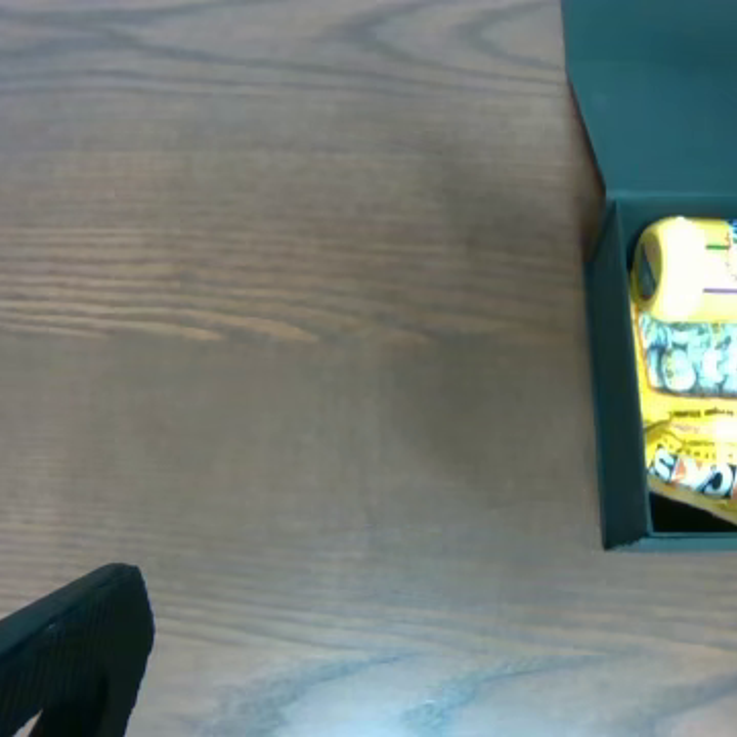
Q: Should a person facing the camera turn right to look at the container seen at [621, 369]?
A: no
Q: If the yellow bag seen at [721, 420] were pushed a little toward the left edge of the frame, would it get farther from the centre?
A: no
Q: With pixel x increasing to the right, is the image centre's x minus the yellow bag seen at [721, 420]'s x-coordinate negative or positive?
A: negative
